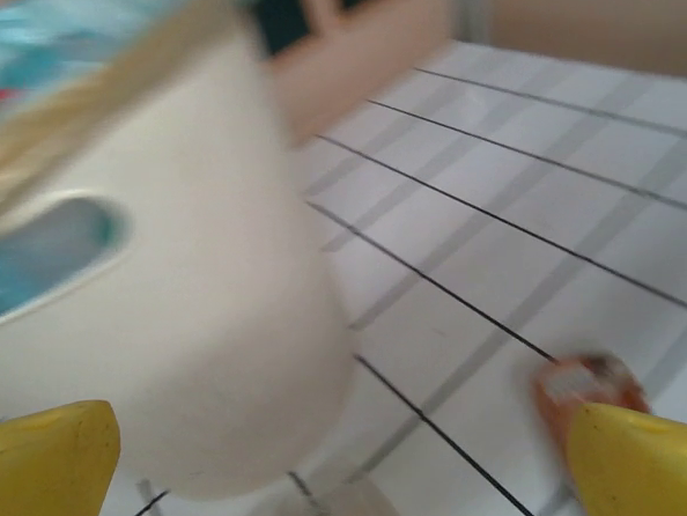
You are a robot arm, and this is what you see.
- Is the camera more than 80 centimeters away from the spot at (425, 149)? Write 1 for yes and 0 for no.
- 0
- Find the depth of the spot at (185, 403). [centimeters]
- Estimated at 22.8 centimeters.
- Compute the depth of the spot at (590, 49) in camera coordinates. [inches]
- Estimated at 25.5 inches.
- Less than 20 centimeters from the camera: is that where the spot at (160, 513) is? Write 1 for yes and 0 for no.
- 0
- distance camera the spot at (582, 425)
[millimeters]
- Maybe 90 millimeters.
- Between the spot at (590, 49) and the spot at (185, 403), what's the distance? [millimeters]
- Just about 706 millimeters.
